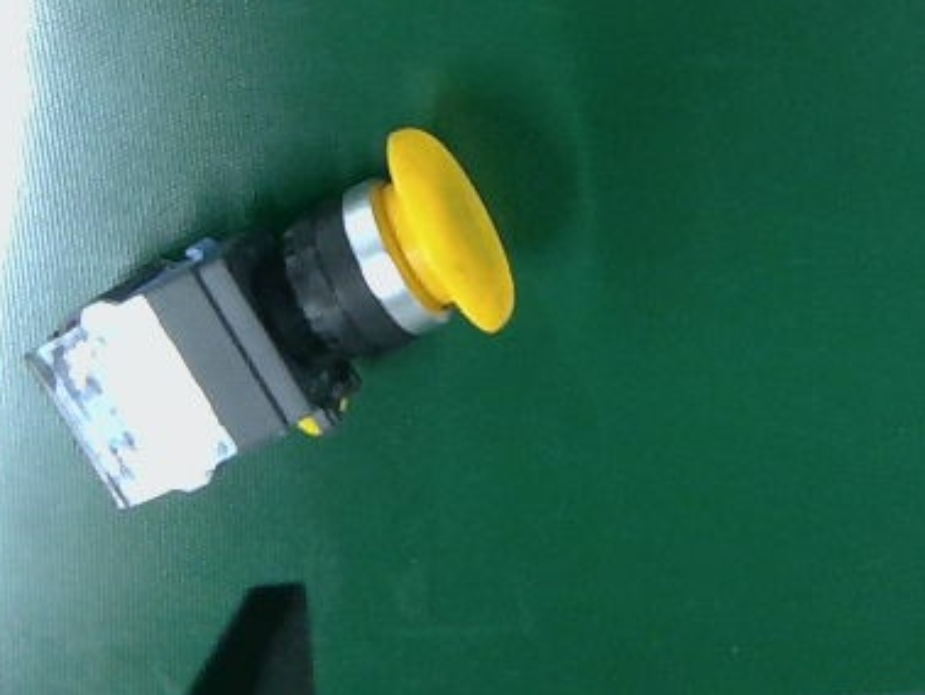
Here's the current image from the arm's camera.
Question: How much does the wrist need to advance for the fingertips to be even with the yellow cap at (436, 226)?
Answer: 1.5in

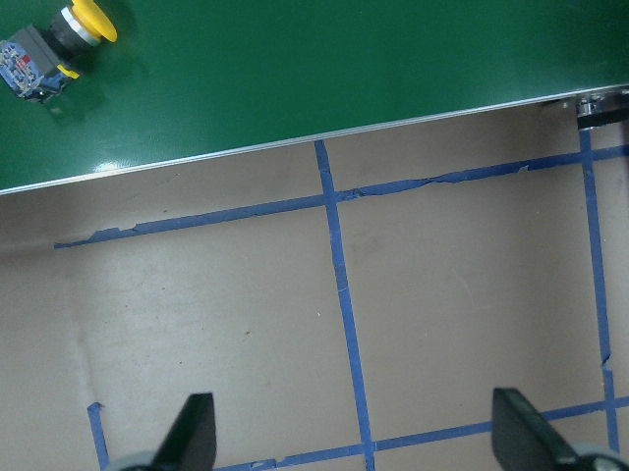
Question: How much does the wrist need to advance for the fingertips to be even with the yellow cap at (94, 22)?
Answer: 6.8in

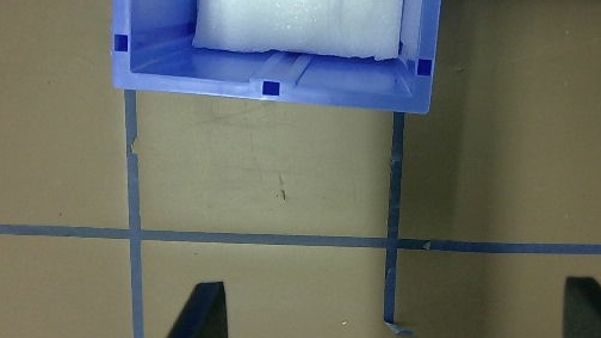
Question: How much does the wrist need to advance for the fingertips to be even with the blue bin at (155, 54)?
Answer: 9.1in

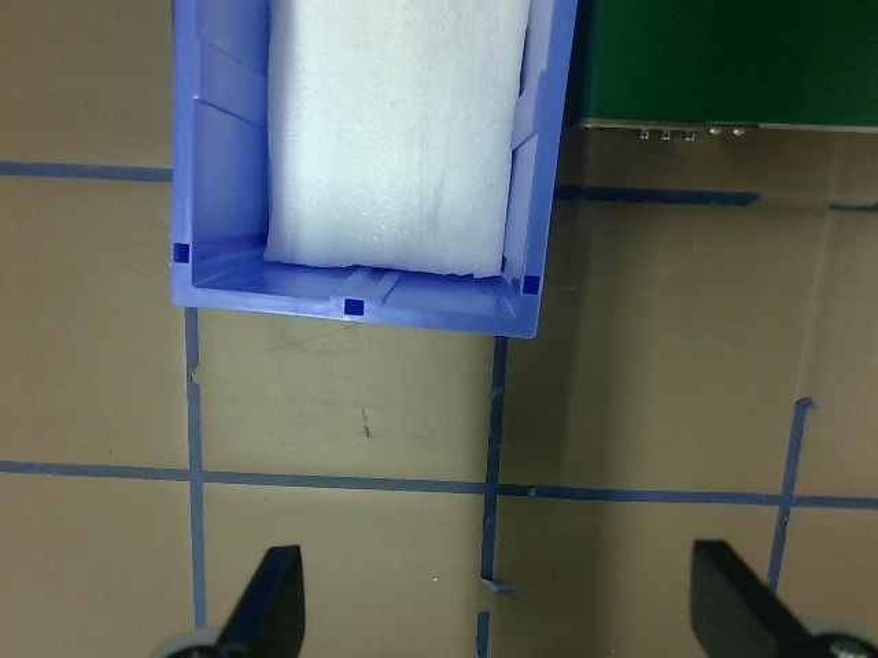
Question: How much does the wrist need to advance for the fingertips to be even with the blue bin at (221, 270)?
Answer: 9.1in

